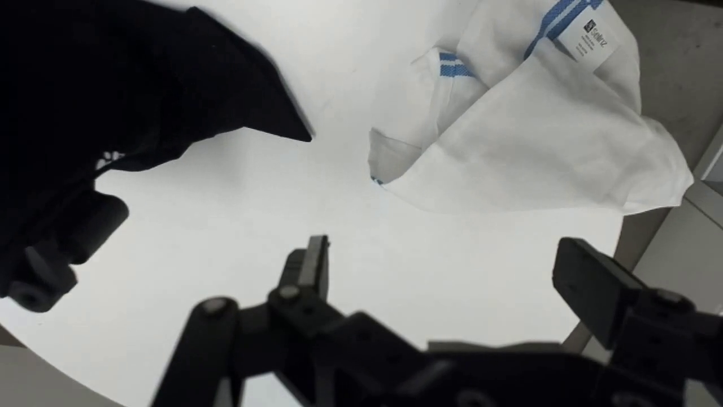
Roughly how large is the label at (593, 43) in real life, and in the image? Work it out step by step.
Real size ≈ 5.0 cm
Edges: (571, 21), (608, 58)
Size in the image = √((608 − 571)² + (58 − 21)²) = 52 px
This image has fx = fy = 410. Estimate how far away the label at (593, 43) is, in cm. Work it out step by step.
Distance = focal length × real size / size in the image = 410 × 5.0 / 52 = 39.4 cm
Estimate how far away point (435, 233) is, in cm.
53.2
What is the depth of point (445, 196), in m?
0.400
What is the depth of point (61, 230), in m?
0.267
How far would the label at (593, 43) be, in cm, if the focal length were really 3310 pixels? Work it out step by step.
Distance = focal length × real size / size in the image = 3310 × 5.0 / 52 = 318.3 cm
